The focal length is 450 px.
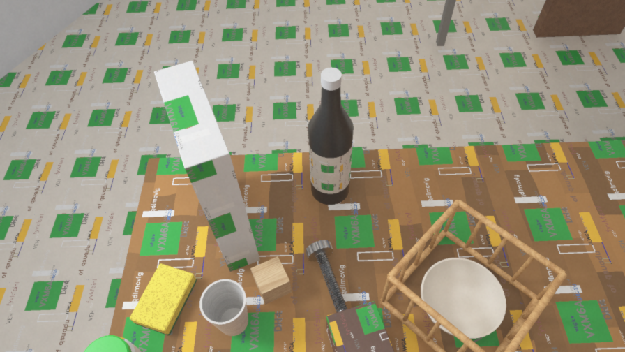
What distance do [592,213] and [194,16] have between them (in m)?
2.466

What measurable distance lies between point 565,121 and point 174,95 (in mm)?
2097

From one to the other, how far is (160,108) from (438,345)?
1.950m

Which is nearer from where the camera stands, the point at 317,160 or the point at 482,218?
the point at 482,218

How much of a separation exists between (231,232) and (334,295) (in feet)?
0.650

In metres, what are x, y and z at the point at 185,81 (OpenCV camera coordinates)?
(-0.178, -0.133, 0.638)

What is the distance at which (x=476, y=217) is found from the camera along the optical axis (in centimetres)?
73.2

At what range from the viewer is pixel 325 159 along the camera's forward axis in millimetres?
766

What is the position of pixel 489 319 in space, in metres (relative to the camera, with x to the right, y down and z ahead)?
(0.284, 0.230, 0.727)

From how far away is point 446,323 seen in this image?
632 millimetres

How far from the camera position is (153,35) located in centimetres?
263.4

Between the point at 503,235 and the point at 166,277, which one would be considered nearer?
the point at 503,235

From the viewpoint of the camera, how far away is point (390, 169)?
0.929 m

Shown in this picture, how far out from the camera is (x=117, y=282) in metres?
1.766

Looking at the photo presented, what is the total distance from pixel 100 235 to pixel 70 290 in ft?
0.789

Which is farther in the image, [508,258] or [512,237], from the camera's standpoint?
[508,258]

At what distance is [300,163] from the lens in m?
0.944

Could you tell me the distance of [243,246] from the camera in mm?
758

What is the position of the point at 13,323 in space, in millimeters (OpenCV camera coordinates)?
(-1112, 546, 1685)

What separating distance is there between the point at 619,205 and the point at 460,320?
0.406 metres

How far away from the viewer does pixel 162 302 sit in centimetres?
75.2
